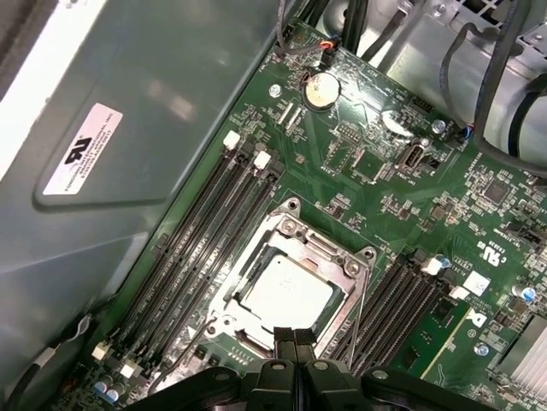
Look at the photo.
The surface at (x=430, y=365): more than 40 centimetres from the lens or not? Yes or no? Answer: No
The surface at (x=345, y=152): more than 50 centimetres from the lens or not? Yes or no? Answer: No
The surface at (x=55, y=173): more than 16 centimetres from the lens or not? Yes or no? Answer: No
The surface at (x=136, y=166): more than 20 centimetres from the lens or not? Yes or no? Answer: No
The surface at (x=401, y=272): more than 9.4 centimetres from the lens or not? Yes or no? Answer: Yes
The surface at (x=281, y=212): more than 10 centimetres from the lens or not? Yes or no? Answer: Yes
